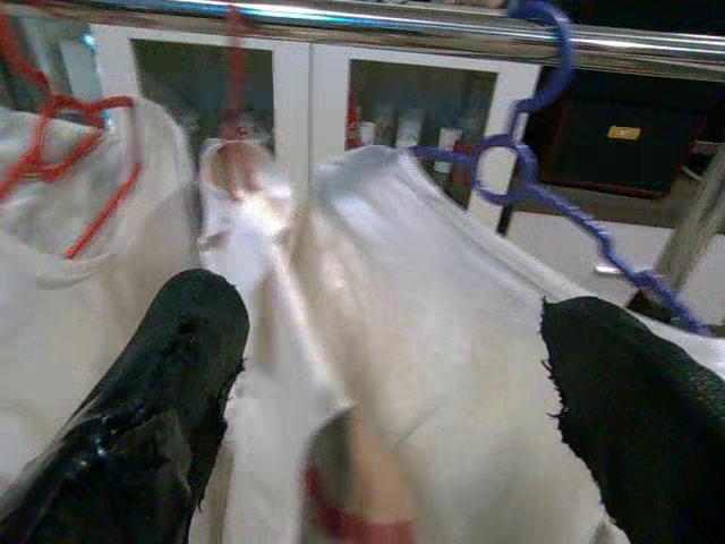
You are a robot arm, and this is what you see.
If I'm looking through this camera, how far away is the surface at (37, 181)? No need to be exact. 342 mm
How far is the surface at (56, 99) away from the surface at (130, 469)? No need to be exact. 287 mm
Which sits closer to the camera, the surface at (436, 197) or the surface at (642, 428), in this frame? the surface at (642, 428)
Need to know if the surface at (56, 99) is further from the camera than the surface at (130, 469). yep
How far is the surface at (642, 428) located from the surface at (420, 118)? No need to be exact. 910 mm
